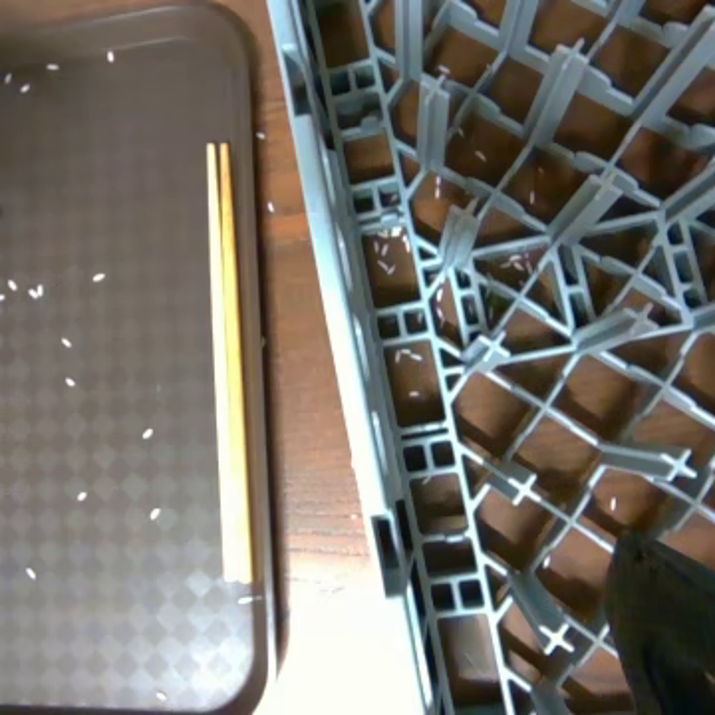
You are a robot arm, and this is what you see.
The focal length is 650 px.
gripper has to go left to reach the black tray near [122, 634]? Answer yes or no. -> Yes
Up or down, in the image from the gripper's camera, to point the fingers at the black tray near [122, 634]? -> Down
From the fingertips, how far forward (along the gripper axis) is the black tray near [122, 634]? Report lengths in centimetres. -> About 18 cm
